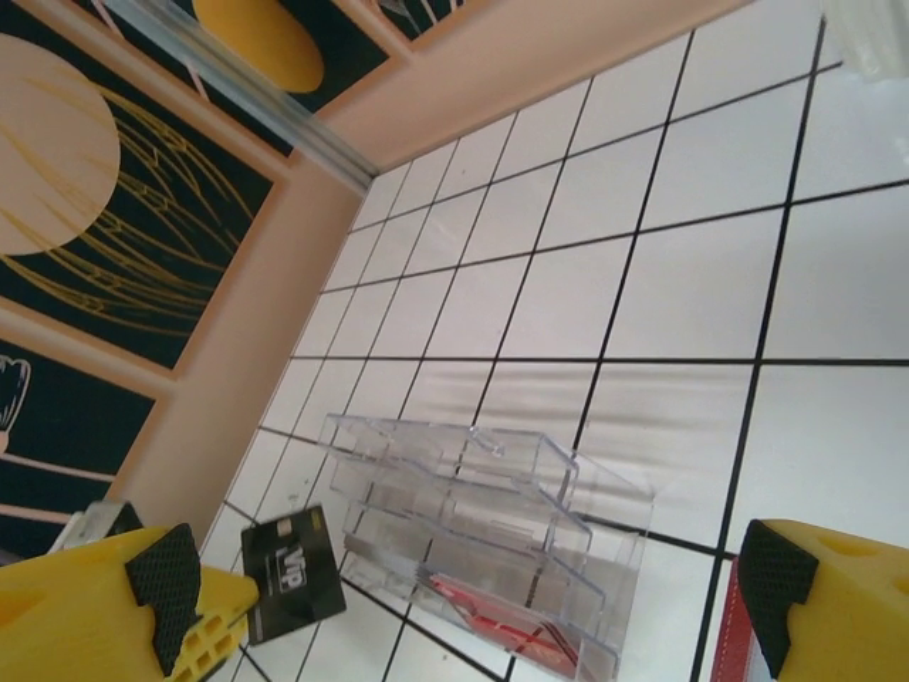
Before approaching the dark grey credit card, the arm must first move ten centimetres to the left and nineteen centimetres down.
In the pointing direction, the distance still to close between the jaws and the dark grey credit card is seventeen centimetres.
